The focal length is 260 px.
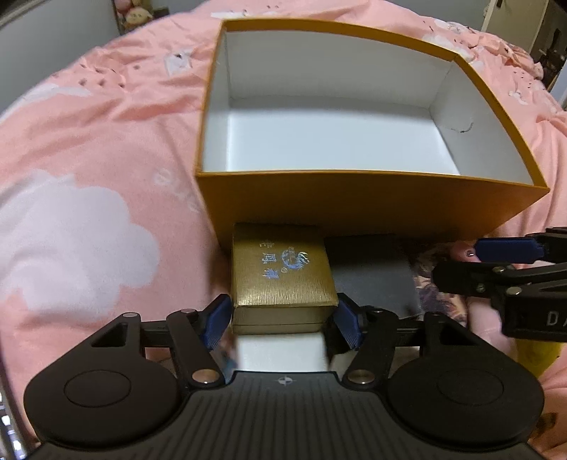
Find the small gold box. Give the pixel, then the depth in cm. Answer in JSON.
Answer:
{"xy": [282, 272], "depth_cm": 14.7}

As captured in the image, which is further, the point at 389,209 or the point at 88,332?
the point at 389,209

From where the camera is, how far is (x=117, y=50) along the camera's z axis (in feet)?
1.059

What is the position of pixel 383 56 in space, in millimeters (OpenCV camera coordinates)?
(120, -219, 249)

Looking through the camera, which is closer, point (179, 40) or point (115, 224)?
point (115, 224)

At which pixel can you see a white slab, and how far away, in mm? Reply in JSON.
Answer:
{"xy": [282, 352], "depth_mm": 158}

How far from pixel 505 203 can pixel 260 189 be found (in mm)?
213

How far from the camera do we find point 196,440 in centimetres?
3.9

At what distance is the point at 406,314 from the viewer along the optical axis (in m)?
0.170

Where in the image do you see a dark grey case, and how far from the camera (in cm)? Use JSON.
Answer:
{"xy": [372, 276], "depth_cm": 18.3}

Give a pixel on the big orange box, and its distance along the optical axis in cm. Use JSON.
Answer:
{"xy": [354, 209], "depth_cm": 16.6}

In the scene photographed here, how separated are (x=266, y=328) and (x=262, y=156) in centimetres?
17.9

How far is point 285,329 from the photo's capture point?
0.519ft

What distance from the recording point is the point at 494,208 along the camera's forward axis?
7.19 inches

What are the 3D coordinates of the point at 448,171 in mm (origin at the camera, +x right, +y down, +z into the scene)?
(208, -83, 282)

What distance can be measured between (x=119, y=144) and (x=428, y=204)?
0.244 metres

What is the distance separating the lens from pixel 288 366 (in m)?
0.155

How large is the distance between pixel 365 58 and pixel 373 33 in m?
0.038

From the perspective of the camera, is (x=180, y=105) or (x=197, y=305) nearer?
(x=197, y=305)

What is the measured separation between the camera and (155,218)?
0.156 m

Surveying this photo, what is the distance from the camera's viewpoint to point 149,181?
0.563ft
